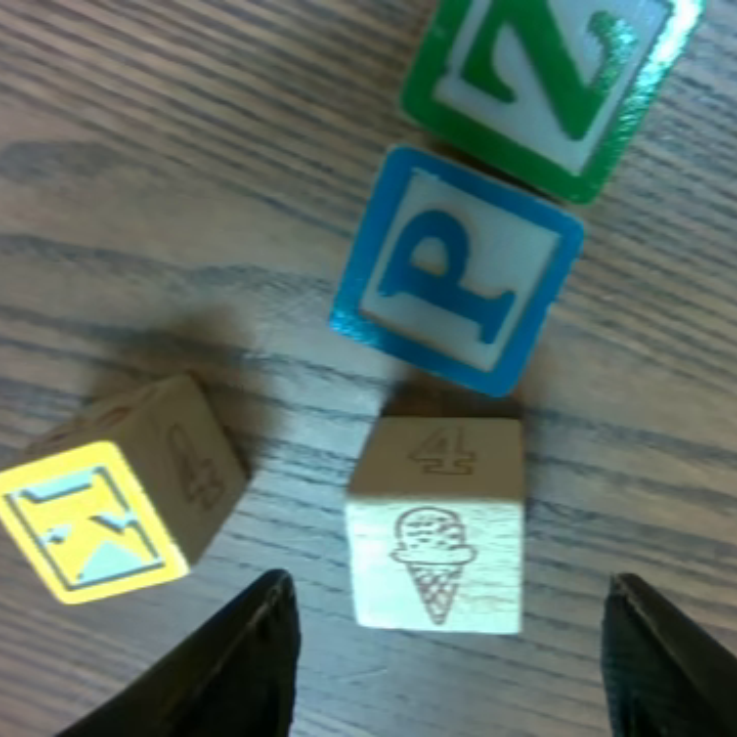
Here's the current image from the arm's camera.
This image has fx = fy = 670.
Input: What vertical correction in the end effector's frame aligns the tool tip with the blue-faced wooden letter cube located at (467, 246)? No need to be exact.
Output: Move the gripper 5cm up.
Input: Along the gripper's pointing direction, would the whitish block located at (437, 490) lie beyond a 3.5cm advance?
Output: no
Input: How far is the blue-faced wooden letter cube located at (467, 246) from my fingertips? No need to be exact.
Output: That's about 5cm.
